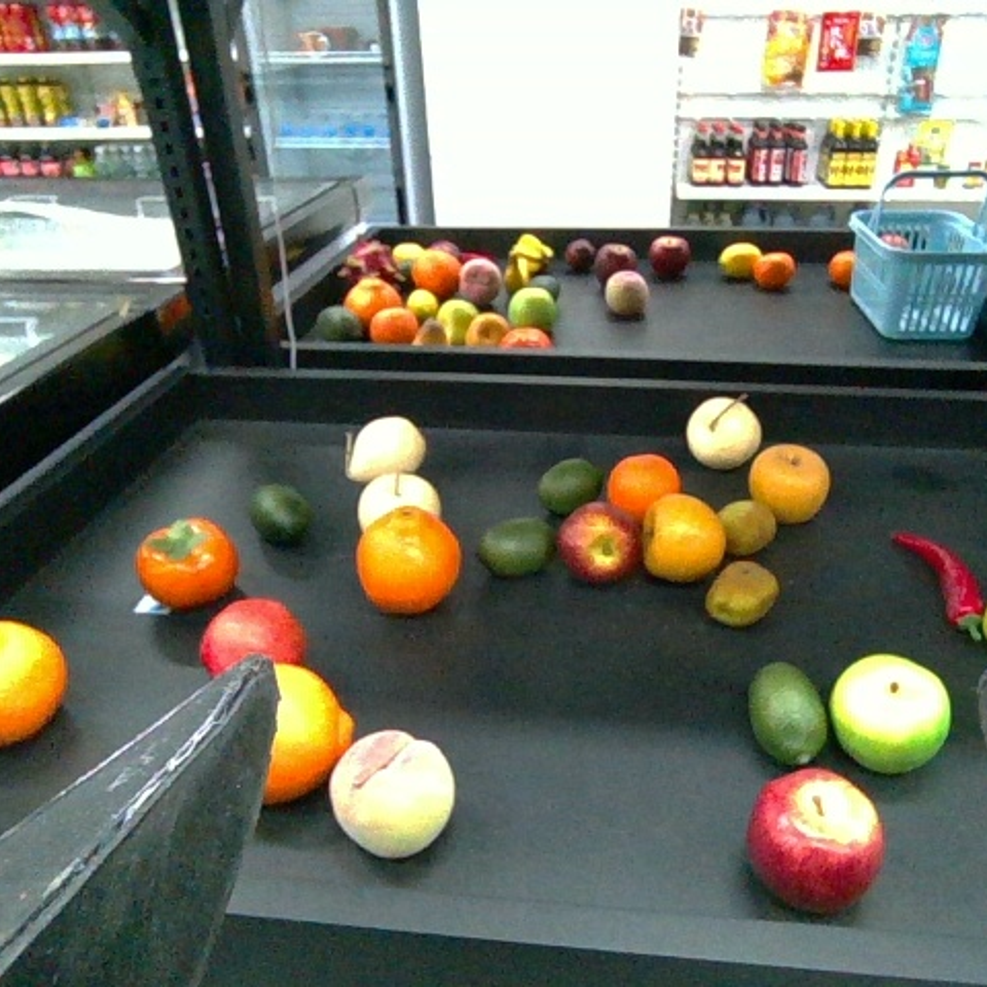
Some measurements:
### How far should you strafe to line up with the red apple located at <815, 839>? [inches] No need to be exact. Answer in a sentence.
Taken left-right from the claw, the red apple located at <815, 839> is located 6 inches right.

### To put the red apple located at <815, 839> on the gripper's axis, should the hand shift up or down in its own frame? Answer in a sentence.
In the gripper's own frame, pointing straight at the red apple located at <815, 839> requires the gripper to move down.

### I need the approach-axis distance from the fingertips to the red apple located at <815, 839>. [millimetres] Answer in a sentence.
Ignoring sideways offset, the red apple located at <815, 839> is ahead of the fingertips along the tool axis by 236 millimetres.

